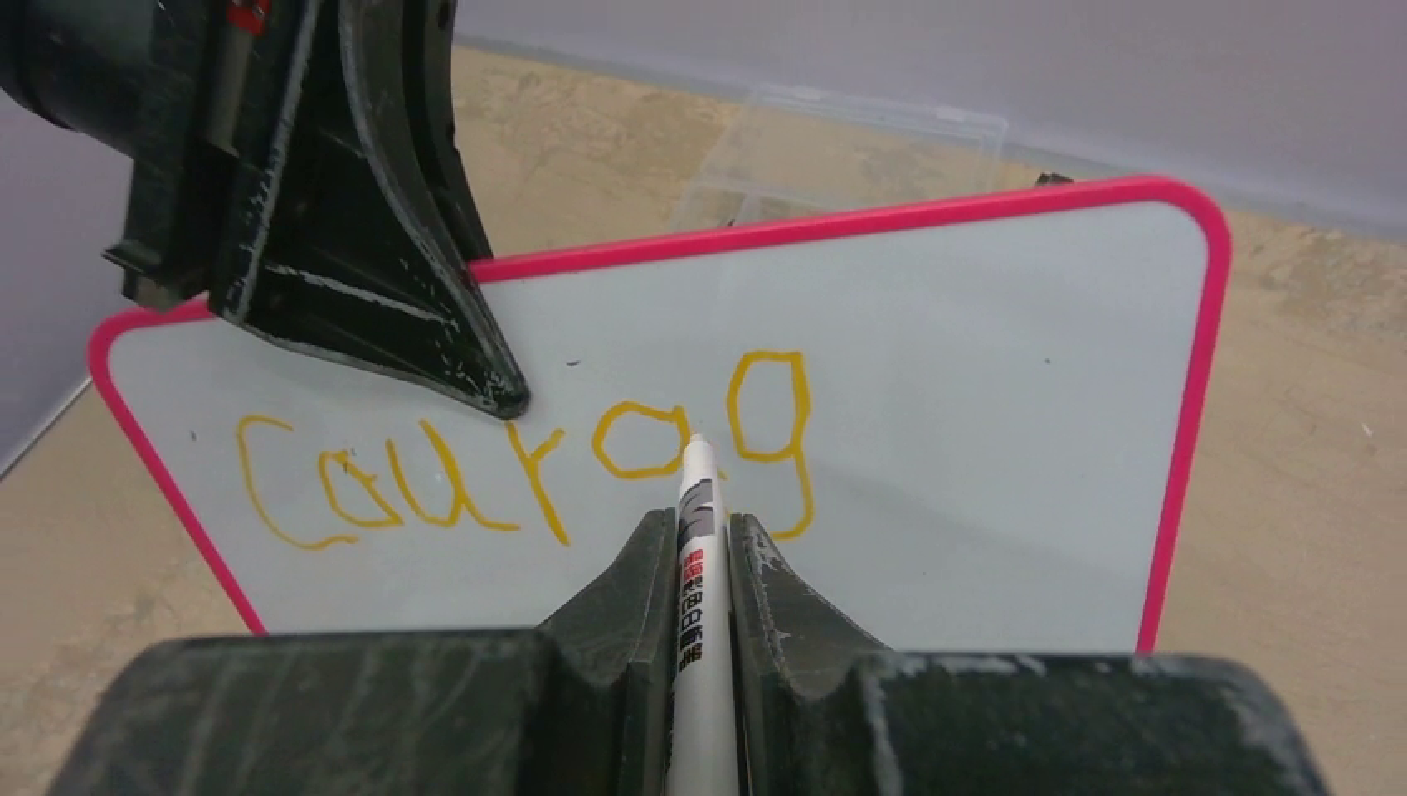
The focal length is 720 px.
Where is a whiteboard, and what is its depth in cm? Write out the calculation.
Location: (929, 364)
Edge pixels: (115, 415), (1198, 415)
Size in pixels = 1198 − 115 = 1083 px
Real size ≈ 35.3 cm
Distance = focal length × real size ÷ size in pixels = 720 × 35.3 ÷ 1083 = 23.5 cm
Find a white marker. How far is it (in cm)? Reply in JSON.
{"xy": [701, 753], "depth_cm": 8.8}
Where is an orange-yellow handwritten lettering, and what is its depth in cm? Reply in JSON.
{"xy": [251, 418], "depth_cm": 24.5}
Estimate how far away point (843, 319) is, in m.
0.21
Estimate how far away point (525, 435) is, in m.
0.24
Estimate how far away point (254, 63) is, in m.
0.16
